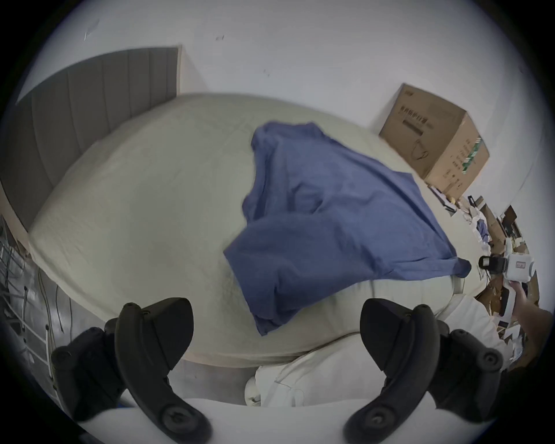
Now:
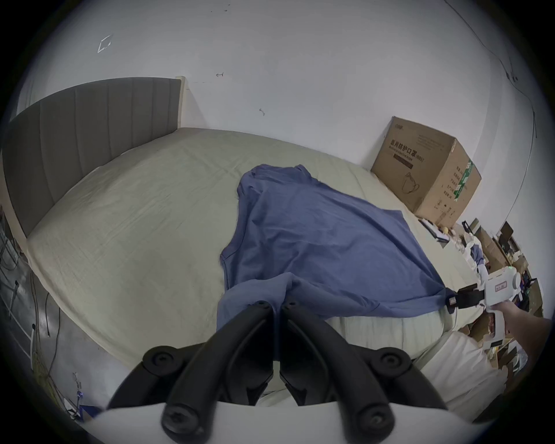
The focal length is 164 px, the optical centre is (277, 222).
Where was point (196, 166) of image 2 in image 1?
[204, 125]
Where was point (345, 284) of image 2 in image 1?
[369, 236]
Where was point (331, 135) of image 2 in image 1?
[339, 97]
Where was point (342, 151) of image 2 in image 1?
[350, 114]
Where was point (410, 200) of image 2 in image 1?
[419, 167]
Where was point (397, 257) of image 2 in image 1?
[411, 217]
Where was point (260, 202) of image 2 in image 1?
[276, 154]
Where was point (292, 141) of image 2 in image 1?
[298, 102]
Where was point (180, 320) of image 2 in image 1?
[203, 278]
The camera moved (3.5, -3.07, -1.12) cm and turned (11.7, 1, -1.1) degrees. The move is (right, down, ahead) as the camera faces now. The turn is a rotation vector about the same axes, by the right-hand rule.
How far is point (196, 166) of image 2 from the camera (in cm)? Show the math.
Same point in image 1: (204, 125)
Lens distortion: too large to triangulate
Depth: about 46.3 cm
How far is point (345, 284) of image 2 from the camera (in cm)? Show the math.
Same point in image 1: (369, 236)
Lens distortion: too large to triangulate
Depth: about 26.1 cm
